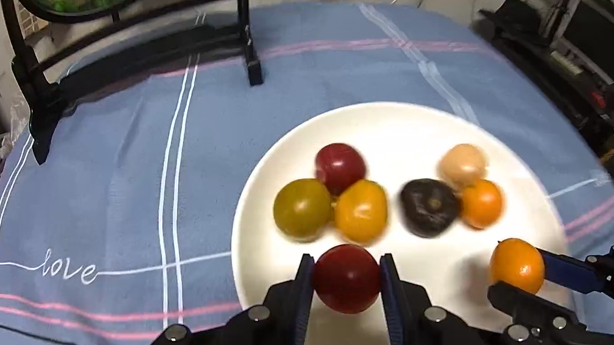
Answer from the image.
### Splitting the photo down the middle, which half would be safe to throw away if the part of the blue cloth seen at column 117, row 273 is needed, right or left?
A) right B) left
A

### Nudging the blue cloth seen at column 117, row 273 so it sits nearer the image's vertical centre line means moving it which way, right or left?
A) right B) left
A

